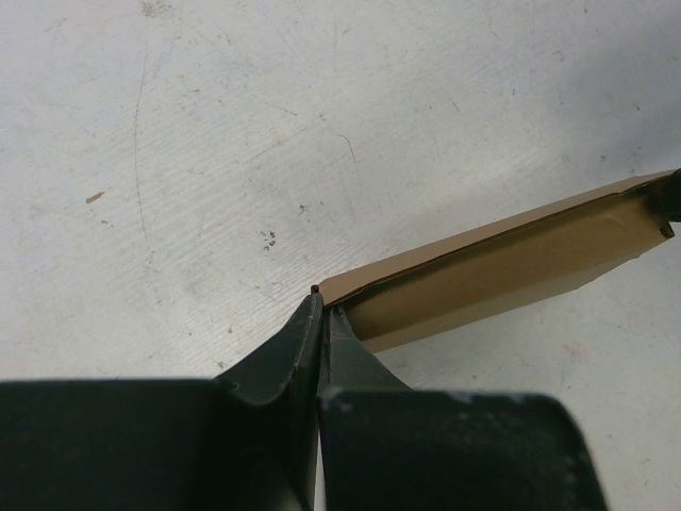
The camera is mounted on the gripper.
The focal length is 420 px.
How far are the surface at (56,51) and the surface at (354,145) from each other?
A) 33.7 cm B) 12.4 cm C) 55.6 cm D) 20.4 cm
D
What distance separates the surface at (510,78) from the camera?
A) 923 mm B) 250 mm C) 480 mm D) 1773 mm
B
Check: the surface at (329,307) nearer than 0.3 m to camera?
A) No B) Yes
B
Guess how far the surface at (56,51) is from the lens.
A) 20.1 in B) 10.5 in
B
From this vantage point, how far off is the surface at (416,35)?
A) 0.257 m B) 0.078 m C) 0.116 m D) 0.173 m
A
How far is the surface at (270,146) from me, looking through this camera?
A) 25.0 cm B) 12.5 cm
A
